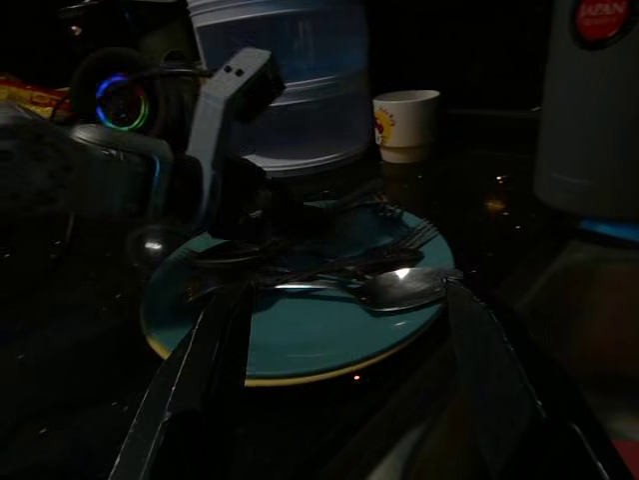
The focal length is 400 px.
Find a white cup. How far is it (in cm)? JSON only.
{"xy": [404, 114], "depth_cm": 50.1}
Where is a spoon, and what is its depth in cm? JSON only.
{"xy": [404, 289], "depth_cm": 25.1}
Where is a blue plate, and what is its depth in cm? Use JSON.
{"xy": [314, 337], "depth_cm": 24.6}
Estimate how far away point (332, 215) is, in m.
0.363
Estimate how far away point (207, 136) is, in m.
0.266
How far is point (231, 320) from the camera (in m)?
0.087
